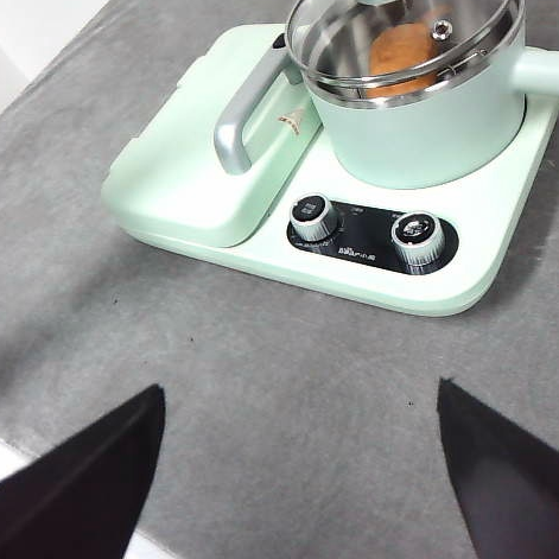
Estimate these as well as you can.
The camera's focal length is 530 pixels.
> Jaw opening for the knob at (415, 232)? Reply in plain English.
The span of the knob at (415, 232) from edge to edge is 3.4 cm.
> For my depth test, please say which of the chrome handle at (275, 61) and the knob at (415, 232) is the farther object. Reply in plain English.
Of the chrome handle at (275, 61) and the knob at (415, 232), the more distant from the viewpoint is the chrome handle.
